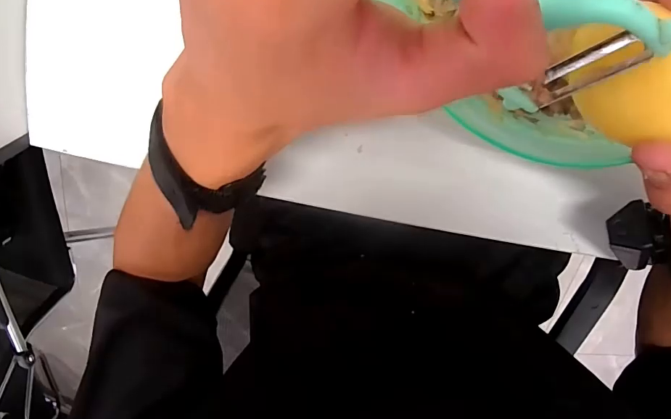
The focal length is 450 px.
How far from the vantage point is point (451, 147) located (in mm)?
281

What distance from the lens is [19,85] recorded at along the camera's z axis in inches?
11.15

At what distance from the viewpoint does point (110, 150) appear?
31.2 centimetres

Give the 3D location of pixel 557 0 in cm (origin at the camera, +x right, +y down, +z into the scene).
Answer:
(5.6, -5.3, 9.4)

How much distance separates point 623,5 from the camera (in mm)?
87

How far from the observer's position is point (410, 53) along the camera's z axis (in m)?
0.109

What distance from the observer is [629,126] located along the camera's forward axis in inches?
4.62

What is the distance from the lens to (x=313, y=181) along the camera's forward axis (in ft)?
1.015

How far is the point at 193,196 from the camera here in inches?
7.70

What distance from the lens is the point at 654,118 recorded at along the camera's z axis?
4.34 inches

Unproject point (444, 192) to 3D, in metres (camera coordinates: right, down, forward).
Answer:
(0.075, -0.011, 0.300)
